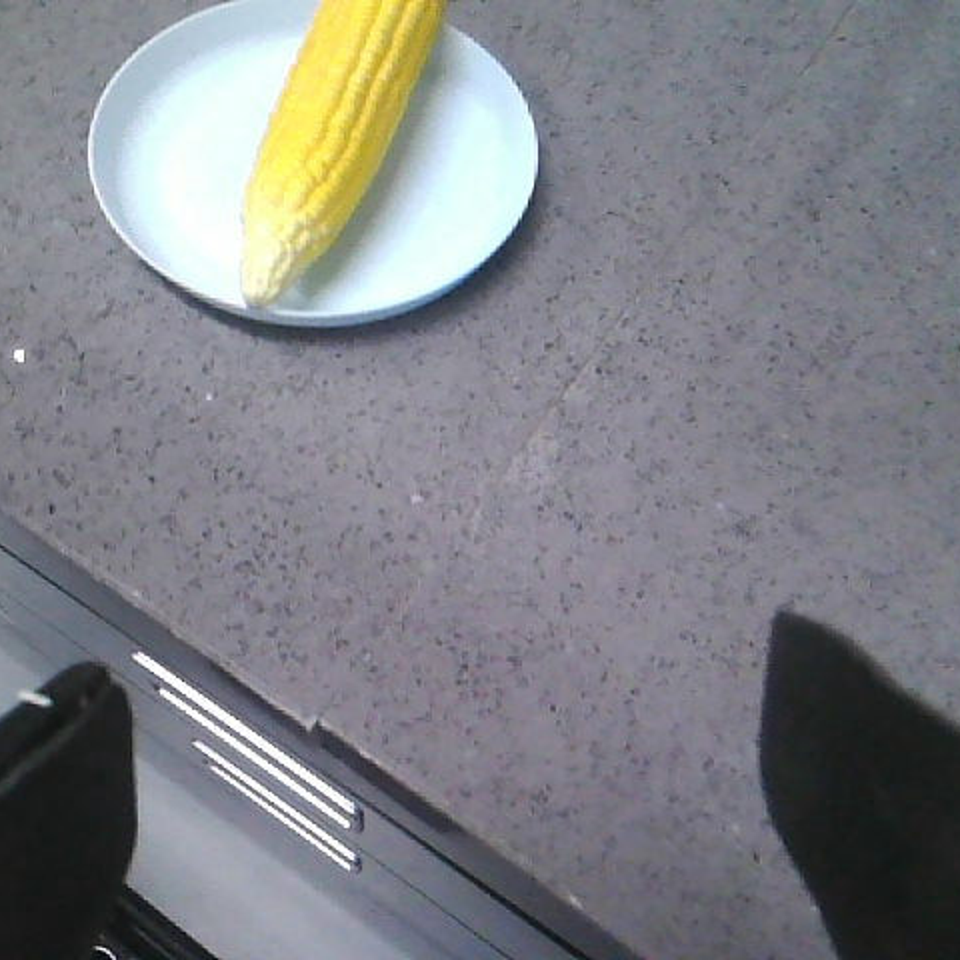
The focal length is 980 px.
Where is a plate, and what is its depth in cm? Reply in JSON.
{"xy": [183, 115], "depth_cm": 43.1}
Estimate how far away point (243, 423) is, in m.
0.366
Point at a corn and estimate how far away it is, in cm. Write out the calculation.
Position in the image: (365, 55)
Endpoints: (271, 119), (379, 166)
Apparent span = sqrt((379 - 271)^2 + (166 - 119)^2) = 118 px
Physical span: about 4.5 cm
Distance from the camera = focal length * physical span / apparent span = 980 * 4.5 / 118 = 37.4 cm
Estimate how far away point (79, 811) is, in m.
0.101
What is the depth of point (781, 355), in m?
0.400
